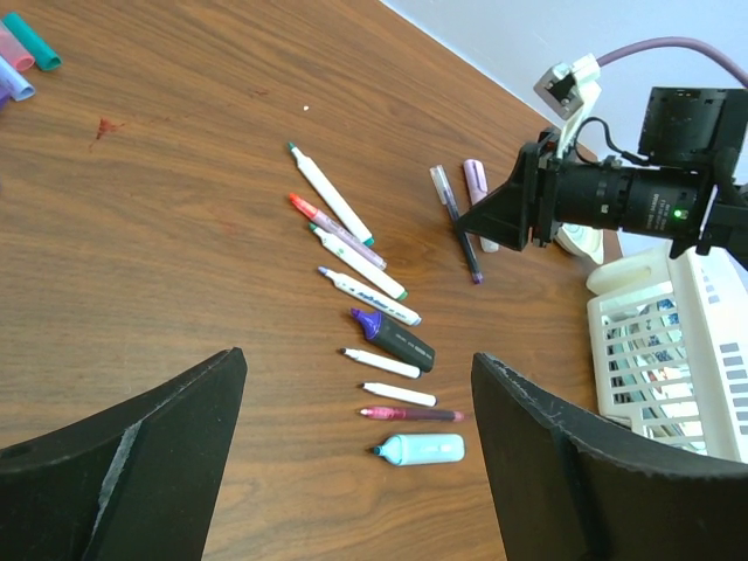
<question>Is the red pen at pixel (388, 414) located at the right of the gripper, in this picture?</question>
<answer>Yes</answer>
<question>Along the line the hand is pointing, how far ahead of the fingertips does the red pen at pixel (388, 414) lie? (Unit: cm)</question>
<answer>Still 8.7 centimeters.</answer>
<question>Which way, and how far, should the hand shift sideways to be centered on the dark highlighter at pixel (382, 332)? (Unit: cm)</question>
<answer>Probably 1.0 centimeters to the right.</answer>
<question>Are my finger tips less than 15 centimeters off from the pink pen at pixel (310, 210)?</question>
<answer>No</answer>
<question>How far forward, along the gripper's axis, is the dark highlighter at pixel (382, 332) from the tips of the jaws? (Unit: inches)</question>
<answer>5.6 inches along the approach axis.</answer>
